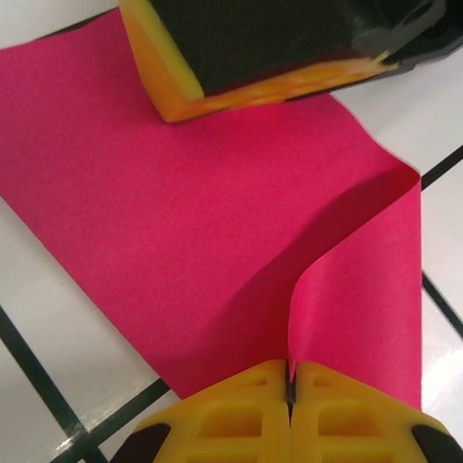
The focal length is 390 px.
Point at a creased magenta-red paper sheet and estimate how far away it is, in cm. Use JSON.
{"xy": [244, 237], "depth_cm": 11.2}
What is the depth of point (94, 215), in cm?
10.4
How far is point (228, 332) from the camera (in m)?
0.104
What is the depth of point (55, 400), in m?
0.093
